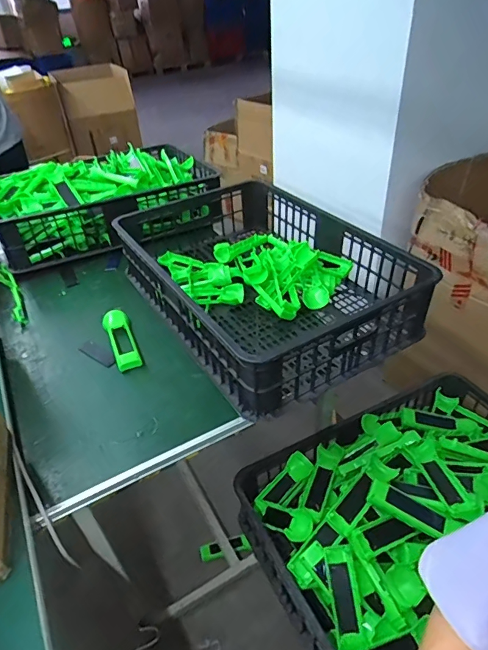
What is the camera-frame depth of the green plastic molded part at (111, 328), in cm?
82.2
